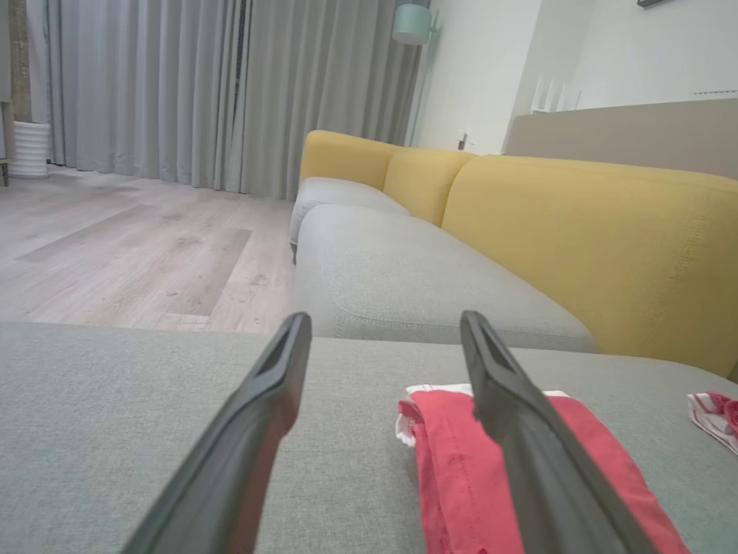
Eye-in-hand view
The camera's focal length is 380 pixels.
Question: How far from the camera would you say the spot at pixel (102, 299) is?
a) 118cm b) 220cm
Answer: a

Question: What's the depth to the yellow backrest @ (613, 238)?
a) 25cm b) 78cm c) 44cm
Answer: b

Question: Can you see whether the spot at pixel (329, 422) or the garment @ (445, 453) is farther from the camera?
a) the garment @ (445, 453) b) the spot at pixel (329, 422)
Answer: b

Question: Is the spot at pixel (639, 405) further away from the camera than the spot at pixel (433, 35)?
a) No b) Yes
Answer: a

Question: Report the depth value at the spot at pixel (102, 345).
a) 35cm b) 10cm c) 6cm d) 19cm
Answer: a

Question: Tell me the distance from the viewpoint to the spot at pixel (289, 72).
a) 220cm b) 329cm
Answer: b

